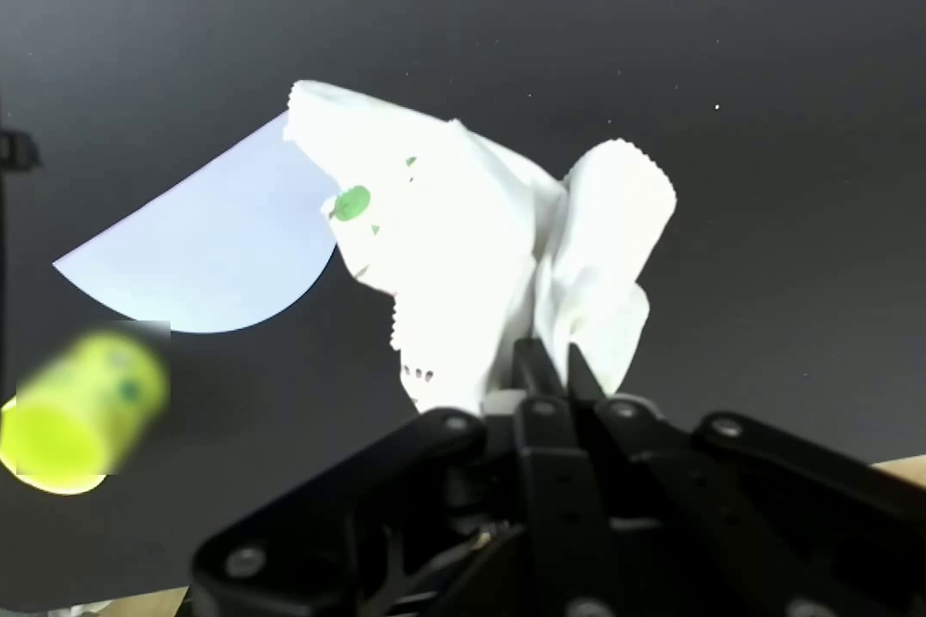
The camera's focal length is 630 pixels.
Input: Estimate the mug at 81,410's real width, not how big it looks in the image.
(a) 9.1 centimeters
(b) 5.5 centimeters
Output: (a) 9.1 centimeters
